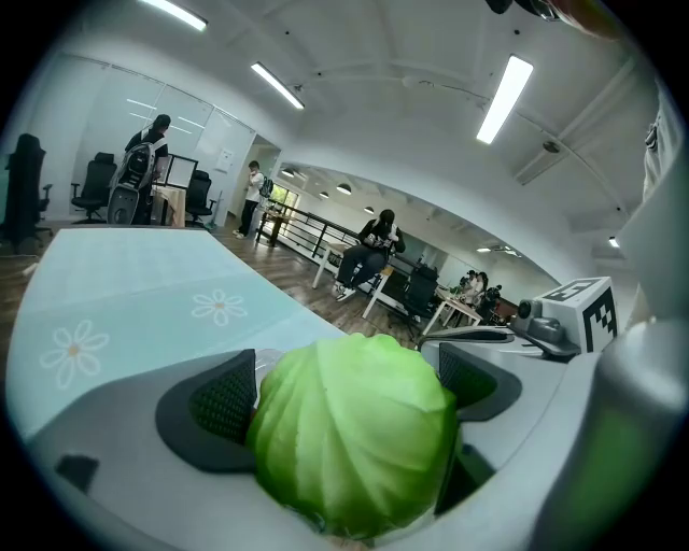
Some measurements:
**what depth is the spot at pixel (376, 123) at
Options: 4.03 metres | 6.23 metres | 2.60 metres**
2.60 metres

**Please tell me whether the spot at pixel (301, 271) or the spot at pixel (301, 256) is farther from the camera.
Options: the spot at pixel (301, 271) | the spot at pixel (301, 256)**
the spot at pixel (301, 256)

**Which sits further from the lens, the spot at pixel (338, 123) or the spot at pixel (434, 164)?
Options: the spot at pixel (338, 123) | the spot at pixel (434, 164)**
the spot at pixel (338, 123)

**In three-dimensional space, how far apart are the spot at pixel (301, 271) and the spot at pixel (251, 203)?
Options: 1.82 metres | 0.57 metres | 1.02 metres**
1.82 metres

